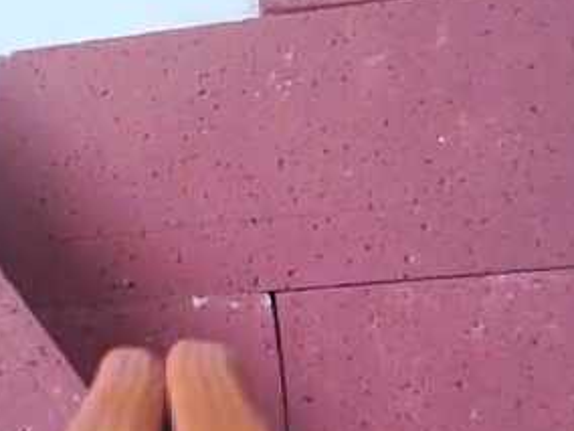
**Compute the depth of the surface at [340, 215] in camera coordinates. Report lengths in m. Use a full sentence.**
The distance between the lens and the surface at [340, 215] is 0.347 m.

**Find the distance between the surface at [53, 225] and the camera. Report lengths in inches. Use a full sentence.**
The camera is separated from the surface at [53, 225] by 14.0 in.

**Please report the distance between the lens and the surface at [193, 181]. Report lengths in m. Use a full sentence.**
Looking through the camera, the surface at [193, 181] is about 0.359 m away.

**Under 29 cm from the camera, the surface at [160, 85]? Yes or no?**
No

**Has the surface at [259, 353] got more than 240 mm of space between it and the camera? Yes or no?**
Yes

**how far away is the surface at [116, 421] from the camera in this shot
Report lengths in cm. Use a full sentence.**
From the lens, the surface at [116, 421] is about 9.5 cm away.

